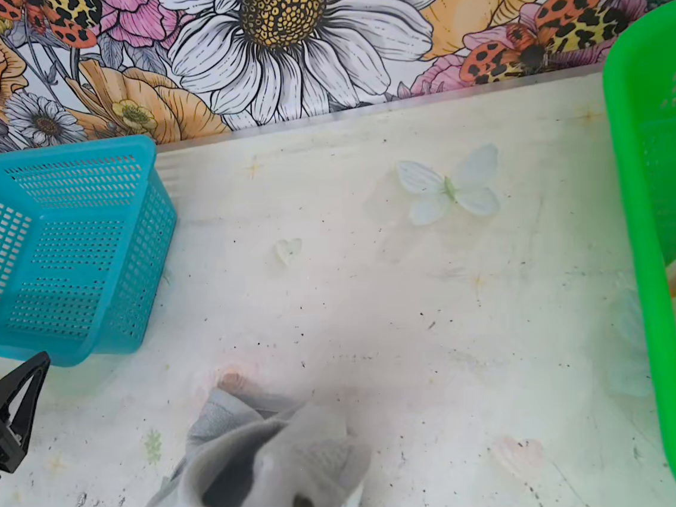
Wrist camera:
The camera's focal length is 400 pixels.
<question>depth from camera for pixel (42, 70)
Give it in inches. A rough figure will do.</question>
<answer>21 inches.</answer>
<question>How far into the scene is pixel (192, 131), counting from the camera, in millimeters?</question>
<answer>621 millimeters.</answer>
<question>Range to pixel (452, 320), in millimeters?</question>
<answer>396 millimeters.</answer>
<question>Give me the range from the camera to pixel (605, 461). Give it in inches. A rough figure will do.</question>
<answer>13 inches.</answer>
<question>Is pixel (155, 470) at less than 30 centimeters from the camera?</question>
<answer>No.</answer>
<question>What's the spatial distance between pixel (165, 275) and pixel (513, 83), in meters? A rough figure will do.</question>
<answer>0.47 meters.</answer>
